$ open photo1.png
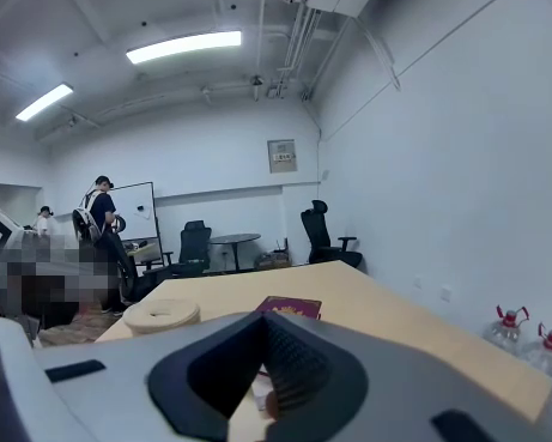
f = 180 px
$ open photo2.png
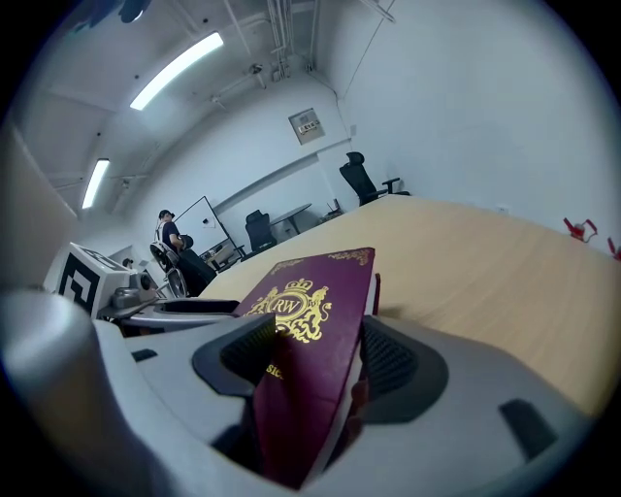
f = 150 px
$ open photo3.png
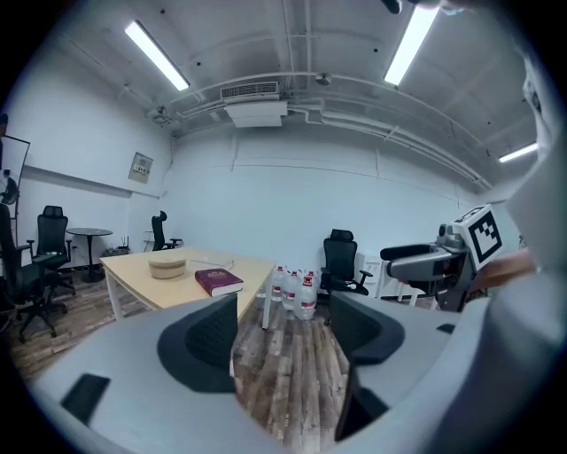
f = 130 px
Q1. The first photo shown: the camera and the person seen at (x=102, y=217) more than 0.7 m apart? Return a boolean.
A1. true

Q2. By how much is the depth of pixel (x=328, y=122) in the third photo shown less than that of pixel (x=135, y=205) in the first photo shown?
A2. 0.79 m

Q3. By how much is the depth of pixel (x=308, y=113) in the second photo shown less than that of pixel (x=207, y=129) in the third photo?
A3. 0.32 m

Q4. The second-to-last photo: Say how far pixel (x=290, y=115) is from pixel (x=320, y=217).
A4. approx. 1.85 m

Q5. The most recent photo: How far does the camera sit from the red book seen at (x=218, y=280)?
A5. approx. 0.54 m

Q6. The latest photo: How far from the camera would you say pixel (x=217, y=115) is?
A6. approx. 2.02 m

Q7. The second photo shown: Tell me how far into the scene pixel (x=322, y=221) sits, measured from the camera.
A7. approx. 2.49 m

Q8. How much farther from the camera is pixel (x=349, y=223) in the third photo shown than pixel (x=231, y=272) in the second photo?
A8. 1.35 m

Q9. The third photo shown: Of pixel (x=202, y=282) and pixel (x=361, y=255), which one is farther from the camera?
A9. pixel (x=361, y=255)

